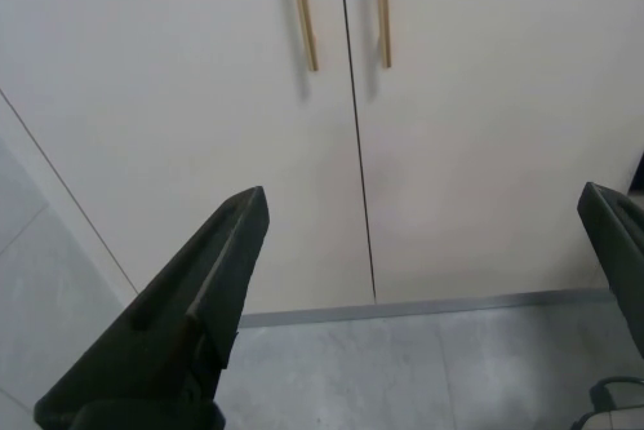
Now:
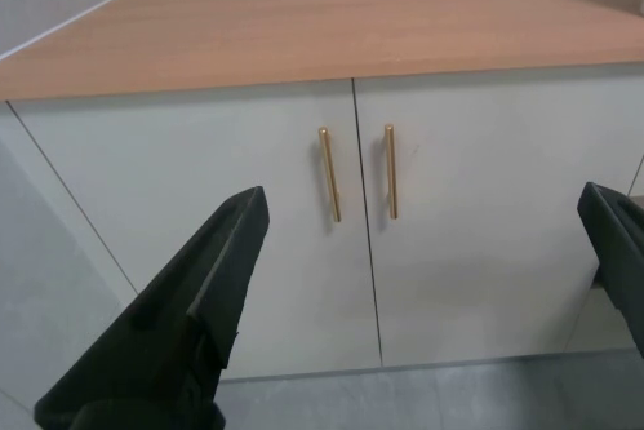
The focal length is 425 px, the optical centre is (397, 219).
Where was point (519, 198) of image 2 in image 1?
[544, 52]
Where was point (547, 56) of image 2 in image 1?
out of view
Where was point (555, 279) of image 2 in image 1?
[583, 183]
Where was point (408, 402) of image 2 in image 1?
[407, 350]
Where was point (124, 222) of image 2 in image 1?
[38, 74]
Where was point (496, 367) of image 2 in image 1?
[508, 312]
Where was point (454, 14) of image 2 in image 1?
out of view
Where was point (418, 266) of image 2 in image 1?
[418, 157]
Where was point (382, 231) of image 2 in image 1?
[372, 100]
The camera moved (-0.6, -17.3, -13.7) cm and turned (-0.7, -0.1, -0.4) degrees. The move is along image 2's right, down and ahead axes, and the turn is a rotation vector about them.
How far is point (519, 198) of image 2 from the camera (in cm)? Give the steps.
Match in image 1: (544, 52)
Lens distortion: small
With the camera's turn undone = (544, 52) rotated by (0.7, 0.1, 0.4) degrees = (547, 47)
Shift in y = 47 − 198 = -151 px
Pixels from centre = 47 − 219 = -172 px
Depth = (focal length × move down − pixels from centre × move ahead) ÷ shift = (425 × (-17.3) − (-172) × (-13.7)) ÷ (-151) = (-7352.5 − 2356.4) ÷ (-151) = -9708.9 ÷ (-151) = 64.3 cm
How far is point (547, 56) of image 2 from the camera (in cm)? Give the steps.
Match in image 1: out of view, so can't triangulate
Depth by eye ≈ 48.1 cm
